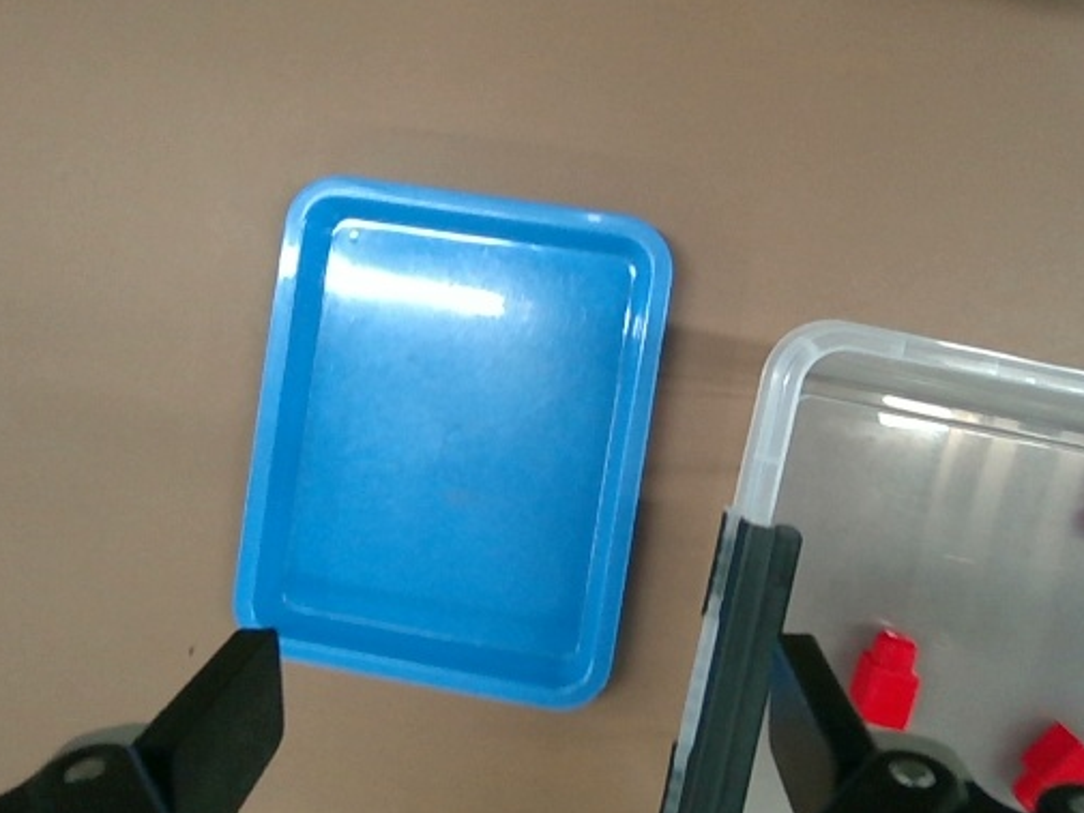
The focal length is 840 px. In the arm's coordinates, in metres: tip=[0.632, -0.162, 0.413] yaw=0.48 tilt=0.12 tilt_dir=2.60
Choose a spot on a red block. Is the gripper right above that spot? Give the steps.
Red block: pixel (887, 674)
Spot straight below the gripper: (603, 465)
Gap right in the picture ≈ 0.180 m
Gap up in the picture ≈ -0.132 m
Picture right, in the arm's axes = (cos(yaw), sin(yaw)) = (cos(0.48), sin(0.48)) = (0.887, 0.462)
Picture up, in the arm's axes = (-sin(yaw), cos(yaw)) = (-0.462, 0.887)
Move = gap right × picture right + gap up × picture up = 0.180 × (0.887, 0.462) + (-0.132) × (-0.462, 0.887) = (0.221, -0.034) m
Target = tip + move = (0.632, -0.162) + (0.221, -0.034) = (0.853, -0.196) m
Distance to move = √(0.221² + (-0.034)²) = 0.224 m
Lined up (within 0.02 m)? 0.224 ≥ 0.02, so no
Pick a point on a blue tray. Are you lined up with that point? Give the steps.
Blue tray: pixel (456, 445)
Spot straight below the gripper: (603, 465)
Gap right in the picture ≈ -0.104 m
Gap up in the picture ≈ 0.016 m
Picture right, in the arm's axes = (cos(yaw), sin(yaw)) = (cos(0.48), sin(0.48)) = (0.887, 0.462)
Picture up, in the arm's axes = (-sin(yaw), cos(yaw)) = (-0.462, 0.887)
Move = gap right × picture right + gap up × picture up = -0.104 × (0.887, 0.462) + 0.016 × (-0.462, 0.887) = (-0.100, -0.034) m
Target = tip + move = (0.632, -0.162) + (-0.100, -0.034) = (0.532, -0.196) m
Distance to move = √((-0.100)² + (-0.034)²) = 0.106 m
Lined up (within 0.02 m)? 0.106 ≥ 0.02, so no
